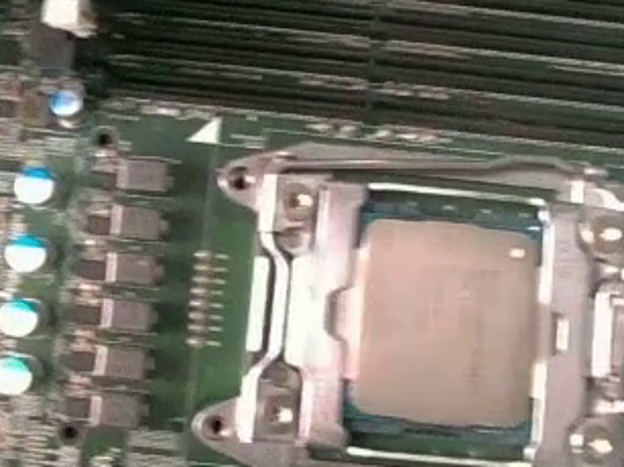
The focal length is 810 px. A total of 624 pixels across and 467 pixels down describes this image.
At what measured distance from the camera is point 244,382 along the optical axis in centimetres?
17.9

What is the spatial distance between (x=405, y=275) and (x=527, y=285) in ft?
0.091

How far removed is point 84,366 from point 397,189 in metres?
0.082

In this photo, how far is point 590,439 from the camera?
7.29 inches

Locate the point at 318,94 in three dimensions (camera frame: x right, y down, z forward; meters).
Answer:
(0.001, -0.033, 0.190)

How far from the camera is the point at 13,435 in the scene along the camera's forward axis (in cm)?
17.5

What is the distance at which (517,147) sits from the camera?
0.195 metres

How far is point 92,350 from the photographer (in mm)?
178

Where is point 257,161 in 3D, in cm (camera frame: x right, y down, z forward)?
(-1.3, -1.7, 18.7)

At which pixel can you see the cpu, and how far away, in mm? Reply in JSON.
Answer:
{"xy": [444, 329], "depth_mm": 181}

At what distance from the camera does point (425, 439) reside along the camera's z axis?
0.183m

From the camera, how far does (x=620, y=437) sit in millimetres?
187

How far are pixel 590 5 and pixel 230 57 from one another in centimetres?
8.7

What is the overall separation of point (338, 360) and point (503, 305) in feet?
0.127

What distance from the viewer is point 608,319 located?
188mm
